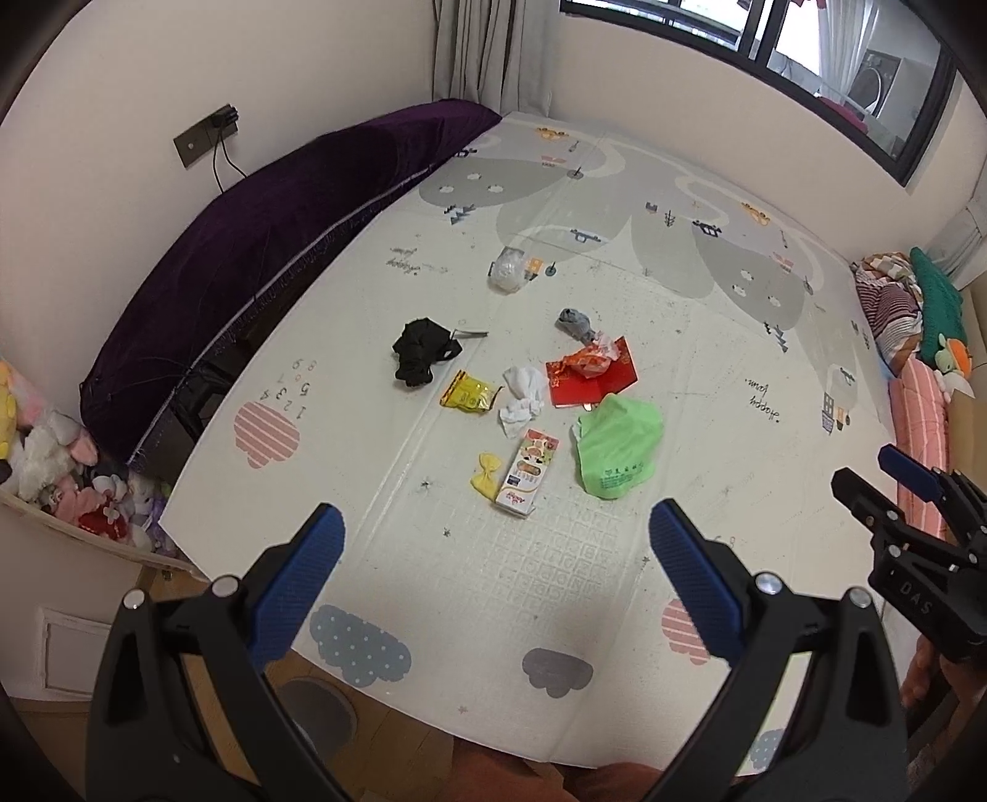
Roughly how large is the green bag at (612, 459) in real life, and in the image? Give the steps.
Physical size ≈ 15.3 cm
Edge pixels: (604, 498), (627, 398)
Size in the image = √((627 − 604)² + (498 − 398)²) = 103 px
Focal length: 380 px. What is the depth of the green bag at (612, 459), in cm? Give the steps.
Depth = focal length × physical size ÷ size in the image = 380 × 15.3 ÷ 103 = 56.4 cm
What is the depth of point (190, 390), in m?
0.554
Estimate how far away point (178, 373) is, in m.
0.533
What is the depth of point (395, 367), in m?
0.623
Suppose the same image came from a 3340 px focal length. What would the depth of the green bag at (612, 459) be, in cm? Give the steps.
Depth = focal length × physical size ÷ size in the image = 3340 × 15.3 ÷ 103 = 496.1 cm
